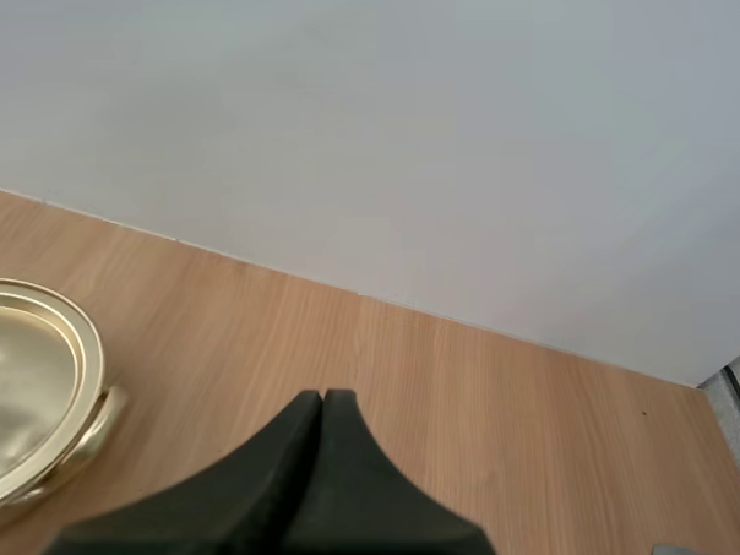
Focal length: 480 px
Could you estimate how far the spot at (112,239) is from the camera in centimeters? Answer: Approx. 48.0 centimetres.
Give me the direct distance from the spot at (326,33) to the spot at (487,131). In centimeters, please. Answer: Approx. 13.9 centimetres.
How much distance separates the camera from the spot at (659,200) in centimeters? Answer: Approx. 38.4 centimetres.
